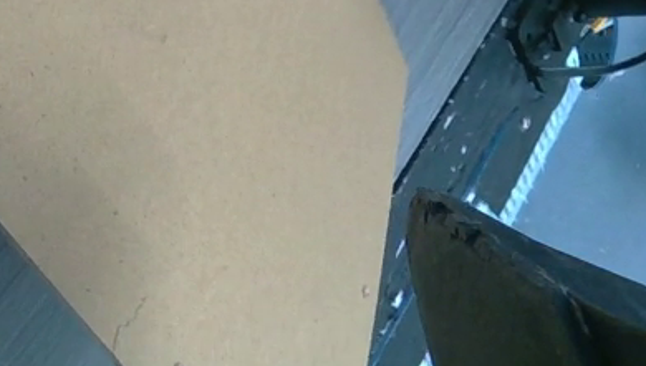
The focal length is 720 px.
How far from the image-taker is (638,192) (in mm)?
752

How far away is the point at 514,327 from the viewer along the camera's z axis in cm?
10.7

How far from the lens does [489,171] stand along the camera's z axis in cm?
54.7

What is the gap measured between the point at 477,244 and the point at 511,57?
464 mm

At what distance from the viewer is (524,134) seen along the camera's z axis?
0.58 metres

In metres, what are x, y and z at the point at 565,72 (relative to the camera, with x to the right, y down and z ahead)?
(0.186, -0.088, 0.587)

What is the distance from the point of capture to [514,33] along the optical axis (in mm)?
548

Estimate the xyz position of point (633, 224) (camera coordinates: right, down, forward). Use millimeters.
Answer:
(294, 37, 750)

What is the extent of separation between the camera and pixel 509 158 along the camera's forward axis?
1.854 ft

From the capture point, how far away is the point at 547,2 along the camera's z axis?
1.860 ft

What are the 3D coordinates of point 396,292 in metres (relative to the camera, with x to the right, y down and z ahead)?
(0.045, 0.069, 0.484)

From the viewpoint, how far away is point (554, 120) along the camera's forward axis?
0.61 m

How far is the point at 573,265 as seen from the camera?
0.347 feet
